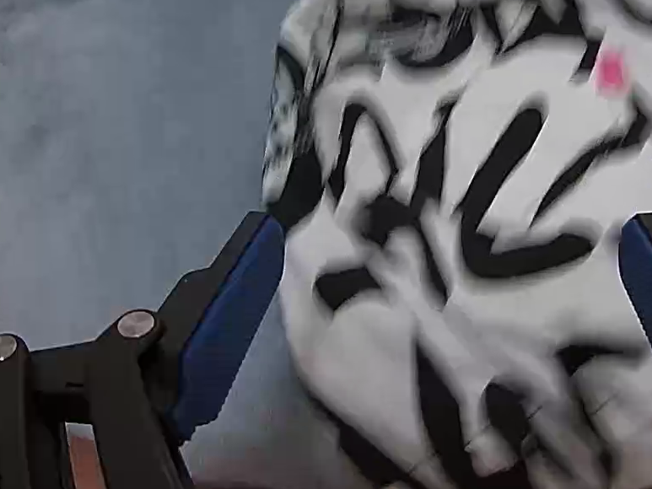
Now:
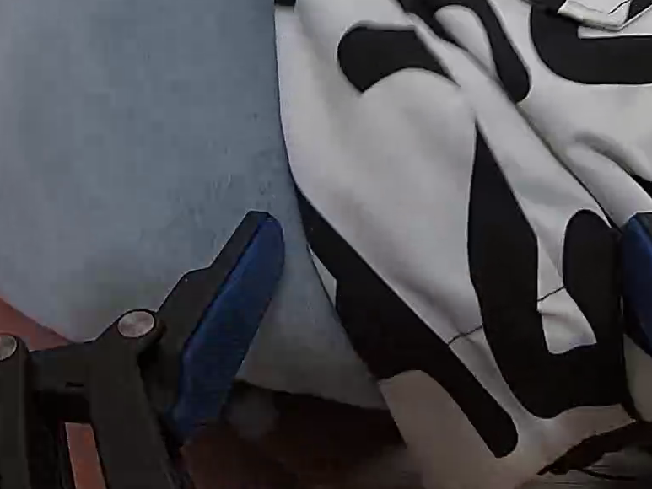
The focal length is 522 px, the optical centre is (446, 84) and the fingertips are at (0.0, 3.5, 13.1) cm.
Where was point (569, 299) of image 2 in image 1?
[494, 434]
